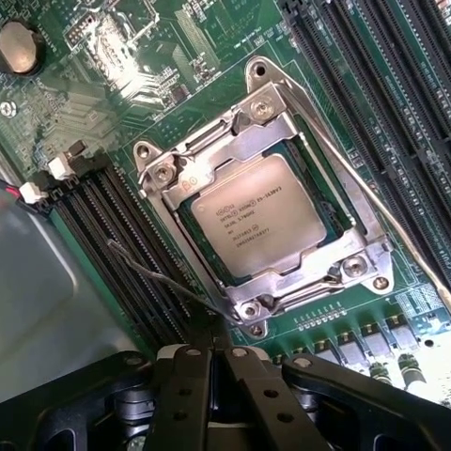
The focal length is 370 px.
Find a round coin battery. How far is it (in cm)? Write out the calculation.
Position in the image: (18, 48)
Opposite edges: (17, 22), (17, 72)
Apparent size = 72 − 22 = 50 px
Physical size ≈ 2.0 cm
Distance = focal length × physical size ÷ apparent size = 370 × 2.0 ÷ 50 = 14.8 cm
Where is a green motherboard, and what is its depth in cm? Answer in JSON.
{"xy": [113, 85], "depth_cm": 15.5}
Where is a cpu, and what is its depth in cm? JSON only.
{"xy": [256, 219], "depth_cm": 14.6}
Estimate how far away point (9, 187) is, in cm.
17.2
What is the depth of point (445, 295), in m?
0.137
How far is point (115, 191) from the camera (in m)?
0.167
